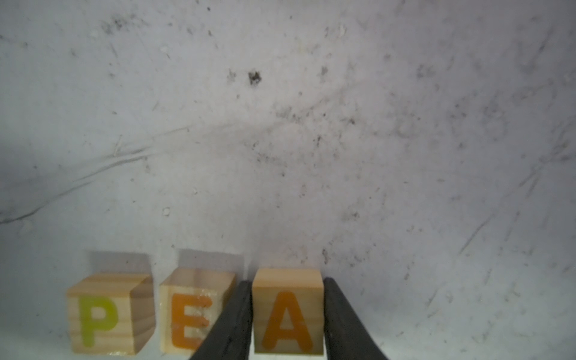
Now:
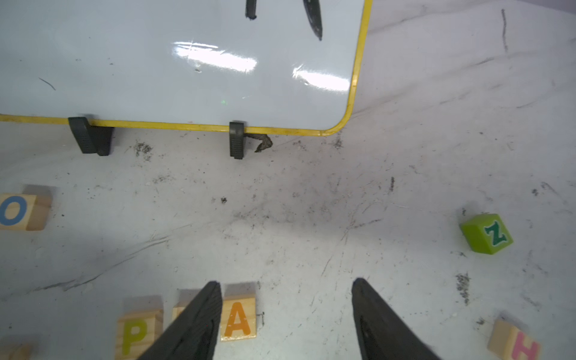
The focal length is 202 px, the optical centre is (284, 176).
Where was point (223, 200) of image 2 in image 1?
[254, 77]
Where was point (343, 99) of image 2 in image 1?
out of view
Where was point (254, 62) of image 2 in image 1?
out of view
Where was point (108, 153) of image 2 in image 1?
out of view
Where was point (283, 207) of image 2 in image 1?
[391, 100]
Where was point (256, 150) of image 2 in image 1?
out of view
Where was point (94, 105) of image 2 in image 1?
out of view
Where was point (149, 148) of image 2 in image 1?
out of view
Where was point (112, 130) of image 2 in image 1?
out of view
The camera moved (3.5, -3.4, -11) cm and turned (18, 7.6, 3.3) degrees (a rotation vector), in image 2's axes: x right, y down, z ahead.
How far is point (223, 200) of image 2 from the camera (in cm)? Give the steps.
In image 1: (254, 77)
Lens distortion: small, but non-square pixels can throw off triangulation
Depth ≈ 20.8 cm
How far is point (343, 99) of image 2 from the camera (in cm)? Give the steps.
In image 1: out of view, so can't triangulate
Depth ≈ 18.4 cm
